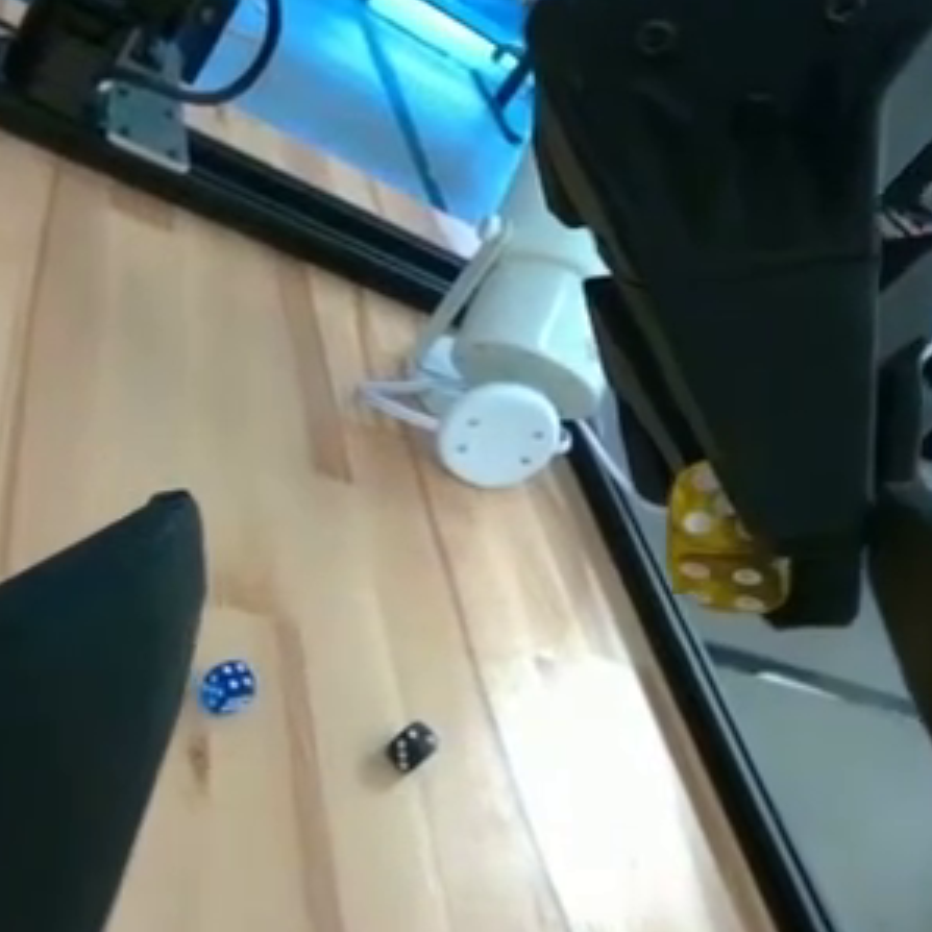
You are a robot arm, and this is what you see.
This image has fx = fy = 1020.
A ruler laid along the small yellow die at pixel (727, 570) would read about 17 millimeters.
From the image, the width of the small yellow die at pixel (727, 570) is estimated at 10 millimeters.
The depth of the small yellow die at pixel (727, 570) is 119 millimeters.
